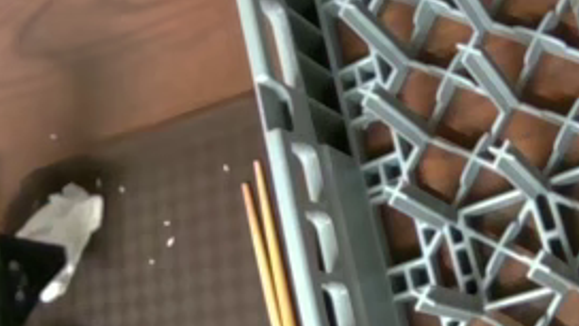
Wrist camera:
Along the camera's viewing axis, the point at (399, 248) is 406 millimeters out.
Between the point at (362, 248) and the point at (1, 39), the distance is 463 millimeters.
The z-distance from the camera to the point at (362, 248) is 386 millimeters.
The point at (1, 39) sits deeper in the scene than the point at (373, 39), by 285 millimeters.
Measured from the camera, the point at (420, 75) is 427 millimeters away.
